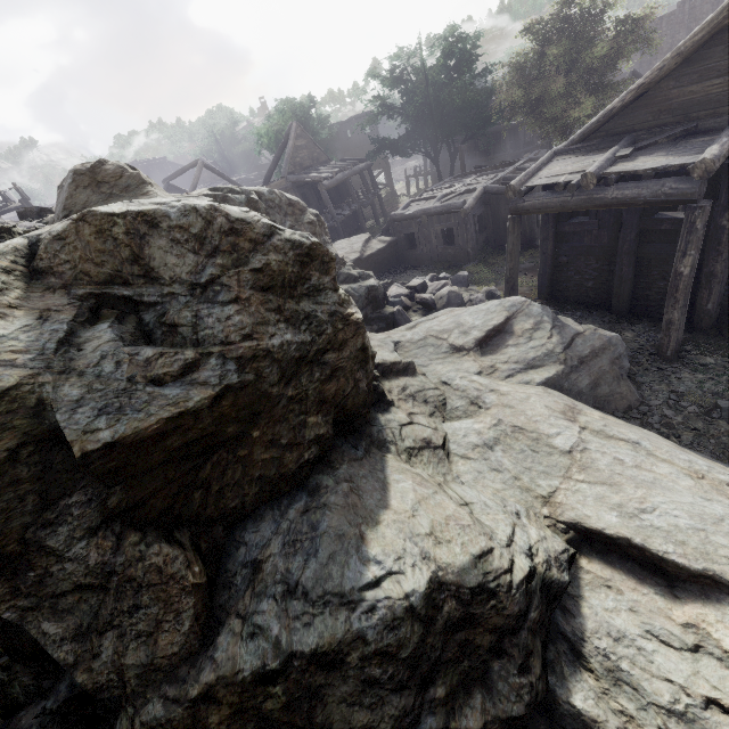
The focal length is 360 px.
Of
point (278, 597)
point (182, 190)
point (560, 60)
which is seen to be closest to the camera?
point (278, 597)

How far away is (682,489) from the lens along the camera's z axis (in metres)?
5.05

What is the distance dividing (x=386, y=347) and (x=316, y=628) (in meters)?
6.60

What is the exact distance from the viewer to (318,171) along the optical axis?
1009 inches

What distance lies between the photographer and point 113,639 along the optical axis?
3.02 m

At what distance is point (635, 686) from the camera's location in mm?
3639

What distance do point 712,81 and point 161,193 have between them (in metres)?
12.0

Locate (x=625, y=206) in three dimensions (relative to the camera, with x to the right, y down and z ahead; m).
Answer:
(6.40, -3.86, 8.92)

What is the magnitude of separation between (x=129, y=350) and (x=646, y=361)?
11570mm

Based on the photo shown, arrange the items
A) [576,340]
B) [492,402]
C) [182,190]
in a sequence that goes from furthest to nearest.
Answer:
[182,190]
[576,340]
[492,402]

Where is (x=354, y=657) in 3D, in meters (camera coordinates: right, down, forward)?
(-0.09, 2.59, 3.22)

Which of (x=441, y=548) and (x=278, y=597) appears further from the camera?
(x=441, y=548)

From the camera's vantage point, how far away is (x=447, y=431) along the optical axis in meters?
7.03

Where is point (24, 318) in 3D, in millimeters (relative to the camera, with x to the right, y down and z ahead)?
(-2828, -384, 3031)

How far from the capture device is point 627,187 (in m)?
8.73

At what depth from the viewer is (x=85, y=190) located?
462cm

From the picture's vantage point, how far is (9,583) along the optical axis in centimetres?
284

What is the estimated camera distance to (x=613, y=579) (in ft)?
14.4

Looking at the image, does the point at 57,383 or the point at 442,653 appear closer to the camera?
the point at 57,383

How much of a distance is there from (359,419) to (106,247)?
401 cm

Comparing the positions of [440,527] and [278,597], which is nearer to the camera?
[278,597]

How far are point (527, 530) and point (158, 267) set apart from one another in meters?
5.34

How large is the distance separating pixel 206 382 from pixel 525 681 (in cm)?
425
